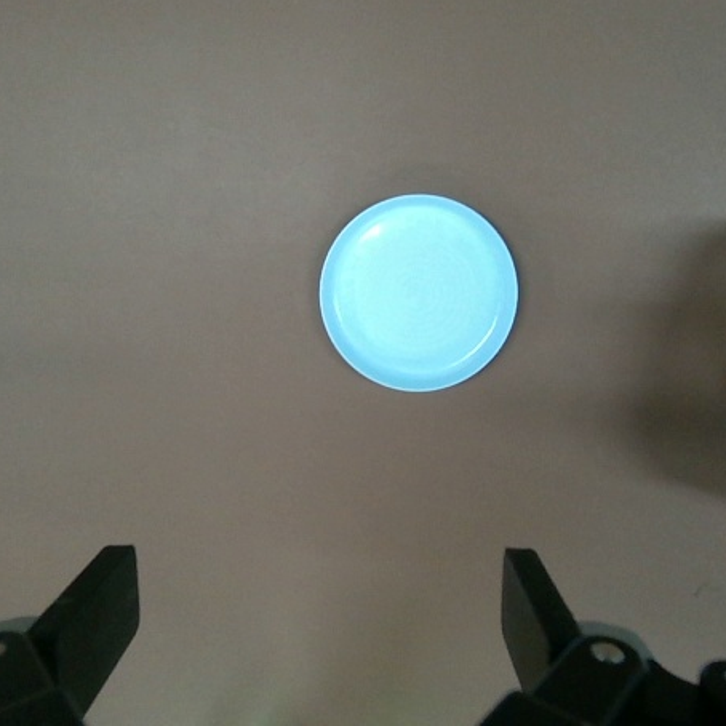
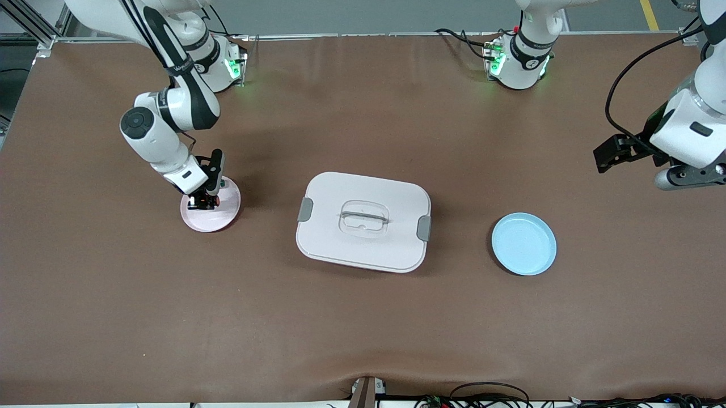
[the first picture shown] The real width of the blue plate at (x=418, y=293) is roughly 19 cm.
